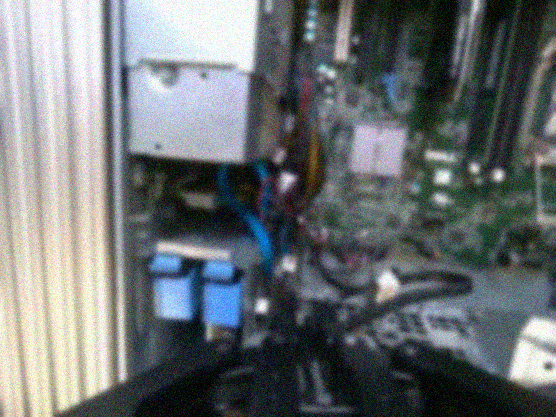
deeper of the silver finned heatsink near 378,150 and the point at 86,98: the point at 86,98
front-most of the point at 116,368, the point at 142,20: the point at 142,20
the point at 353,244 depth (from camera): 12.5 inches
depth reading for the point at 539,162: 10.9 inches
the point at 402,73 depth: 11.2 inches
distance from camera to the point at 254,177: 10.2 inches
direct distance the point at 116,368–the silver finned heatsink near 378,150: 9.9 inches
